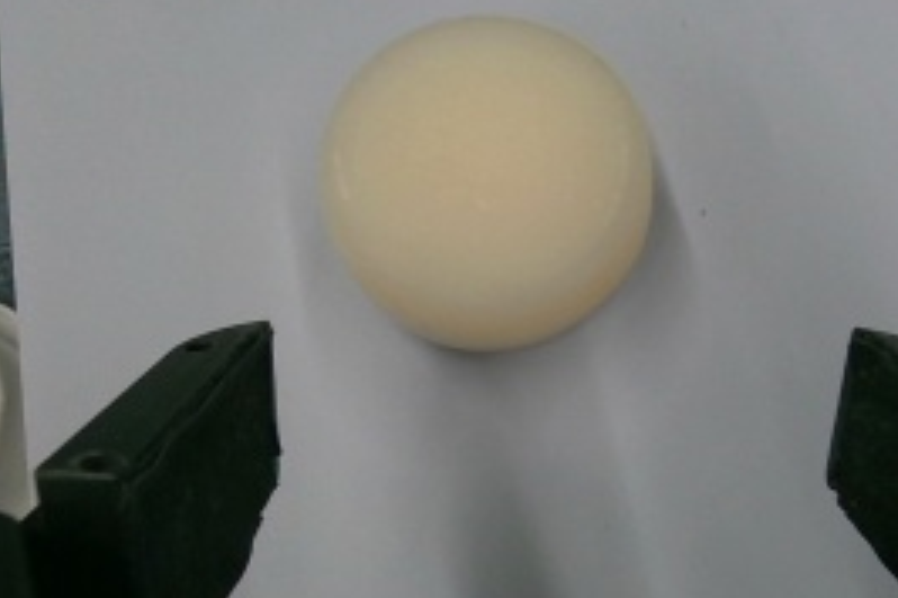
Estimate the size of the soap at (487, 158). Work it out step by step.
Real span ≈ 6.6 cm
Endpoints: (487, 18), (487, 349)
Apparent span = 349 - 18 = 331 px
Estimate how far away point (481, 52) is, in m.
0.143
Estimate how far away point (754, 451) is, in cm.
15.4
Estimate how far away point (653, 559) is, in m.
0.149
